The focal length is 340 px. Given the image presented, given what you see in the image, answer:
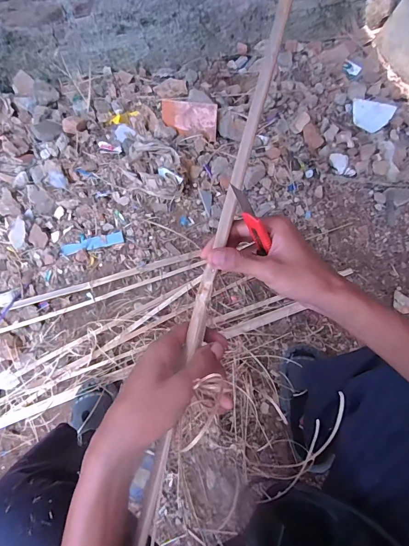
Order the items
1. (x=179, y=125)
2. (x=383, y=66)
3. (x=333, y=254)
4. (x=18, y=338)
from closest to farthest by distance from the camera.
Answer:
(x=18, y=338), (x=333, y=254), (x=179, y=125), (x=383, y=66)

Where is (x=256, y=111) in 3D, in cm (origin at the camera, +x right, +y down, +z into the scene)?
(5.4, -16.8, 35.9)

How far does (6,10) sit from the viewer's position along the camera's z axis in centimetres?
113.9

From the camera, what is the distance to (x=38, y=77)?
130.6 cm

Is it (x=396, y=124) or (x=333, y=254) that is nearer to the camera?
(x=333, y=254)

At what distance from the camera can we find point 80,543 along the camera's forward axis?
286mm

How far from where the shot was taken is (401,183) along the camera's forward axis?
3.871ft

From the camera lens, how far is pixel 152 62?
54.45 inches

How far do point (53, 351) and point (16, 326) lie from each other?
12.4 cm

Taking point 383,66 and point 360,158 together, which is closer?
point 360,158

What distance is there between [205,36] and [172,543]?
5.392 feet

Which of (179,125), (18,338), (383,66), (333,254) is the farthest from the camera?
(383,66)

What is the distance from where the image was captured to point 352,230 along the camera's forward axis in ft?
3.71

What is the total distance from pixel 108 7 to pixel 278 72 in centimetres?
67.6

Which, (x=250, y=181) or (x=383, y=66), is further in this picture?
(x=383, y=66)

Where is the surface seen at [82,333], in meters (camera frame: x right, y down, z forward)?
(-0.338, 0.167, 0.959)

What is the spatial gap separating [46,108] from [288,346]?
117.6 centimetres

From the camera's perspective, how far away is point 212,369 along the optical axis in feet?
1.11

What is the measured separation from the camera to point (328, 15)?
1419 mm

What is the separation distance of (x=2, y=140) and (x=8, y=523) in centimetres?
119.7

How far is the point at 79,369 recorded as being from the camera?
0.92m

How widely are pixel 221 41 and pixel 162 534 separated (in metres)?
1.64

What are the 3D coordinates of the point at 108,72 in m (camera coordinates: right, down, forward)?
(-0.375, -0.786, 1.350)
